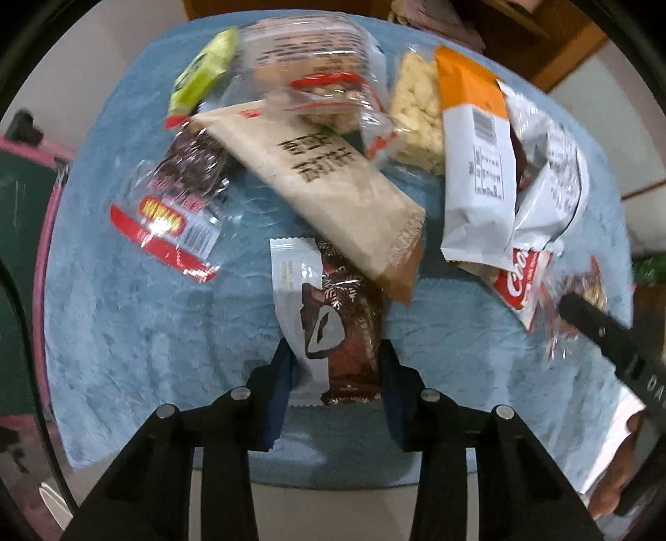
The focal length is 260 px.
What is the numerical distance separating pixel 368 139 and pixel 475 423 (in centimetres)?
12.1

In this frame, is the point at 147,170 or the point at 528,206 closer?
the point at 528,206

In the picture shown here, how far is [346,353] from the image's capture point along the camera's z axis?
0.106 meters

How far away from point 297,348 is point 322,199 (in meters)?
0.063

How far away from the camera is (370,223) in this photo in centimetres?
9.8

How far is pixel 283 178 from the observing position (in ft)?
0.290

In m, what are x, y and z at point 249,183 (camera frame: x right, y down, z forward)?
(-0.046, -0.056, 0.133)

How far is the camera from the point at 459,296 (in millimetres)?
140

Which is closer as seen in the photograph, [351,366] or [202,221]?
[351,366]

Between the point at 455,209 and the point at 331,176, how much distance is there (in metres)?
0.056

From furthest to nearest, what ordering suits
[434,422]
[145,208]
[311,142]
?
[145,208] → [311,142] → [434,422]

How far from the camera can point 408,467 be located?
128 millimetres

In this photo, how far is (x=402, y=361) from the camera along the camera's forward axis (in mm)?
134

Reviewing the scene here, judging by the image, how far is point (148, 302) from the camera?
0.122 metres

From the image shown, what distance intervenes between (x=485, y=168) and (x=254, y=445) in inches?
5.49

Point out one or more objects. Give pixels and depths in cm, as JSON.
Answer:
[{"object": "blue cloth-covered table", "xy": [125, 333], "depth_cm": 11.9}, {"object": "beige cracker packet", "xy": [325, 187], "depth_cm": 9.4}, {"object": "brown-and-white chocolate bar packet", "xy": [329, 329], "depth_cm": 10.8}, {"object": "rice-puff bag", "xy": [416, 121], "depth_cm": 10.6}, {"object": "orange-and-white bag", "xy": [475, 167], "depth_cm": 9.3}]

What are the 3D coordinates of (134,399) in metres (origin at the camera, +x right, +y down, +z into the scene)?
(-0.126, 0.075, 0.115)

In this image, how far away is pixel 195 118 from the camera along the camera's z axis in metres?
0.086
